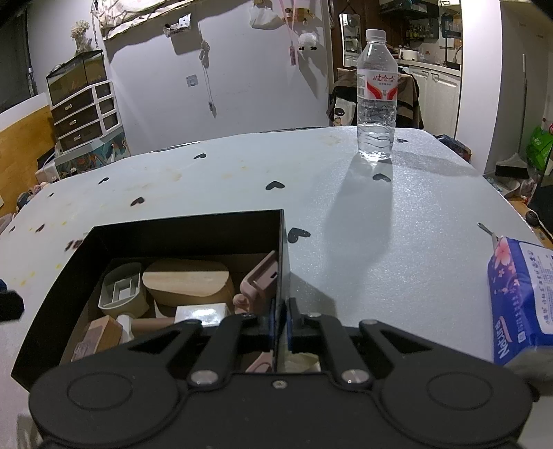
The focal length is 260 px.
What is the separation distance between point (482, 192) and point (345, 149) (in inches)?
10.06

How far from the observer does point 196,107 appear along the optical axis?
112.3 centimetres

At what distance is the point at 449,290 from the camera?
194 mm

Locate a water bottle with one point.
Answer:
(377, 97)

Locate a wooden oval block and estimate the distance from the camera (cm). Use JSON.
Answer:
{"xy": [187, 278], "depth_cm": 20.3}

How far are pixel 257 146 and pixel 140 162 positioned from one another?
28.9 centimetres

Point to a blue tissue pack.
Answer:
[522, 297]

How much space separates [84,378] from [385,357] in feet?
0.266

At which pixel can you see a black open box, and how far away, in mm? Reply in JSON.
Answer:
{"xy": [187, 231], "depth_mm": 208}

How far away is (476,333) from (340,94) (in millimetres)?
1176

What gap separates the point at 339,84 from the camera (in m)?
1.006

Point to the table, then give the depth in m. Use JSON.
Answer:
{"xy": [380, 225], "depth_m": 0.272}

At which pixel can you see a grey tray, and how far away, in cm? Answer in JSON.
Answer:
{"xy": [121, 288], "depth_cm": 21.5}

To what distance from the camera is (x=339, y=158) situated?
0.413 metres

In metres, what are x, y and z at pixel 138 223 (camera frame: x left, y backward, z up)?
(0.128, -0.205, 0.015)

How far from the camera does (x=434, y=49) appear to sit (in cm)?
185.0

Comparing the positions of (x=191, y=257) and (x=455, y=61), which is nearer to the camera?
(x=191, y=257)

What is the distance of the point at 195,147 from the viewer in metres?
0.534

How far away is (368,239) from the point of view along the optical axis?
0.256m

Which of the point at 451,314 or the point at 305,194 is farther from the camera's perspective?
the point at 305,194

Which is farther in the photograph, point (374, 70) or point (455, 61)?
point (455, 61)

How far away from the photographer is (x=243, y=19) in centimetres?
84.0

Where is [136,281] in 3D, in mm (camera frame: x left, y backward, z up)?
(139, -216, -40)
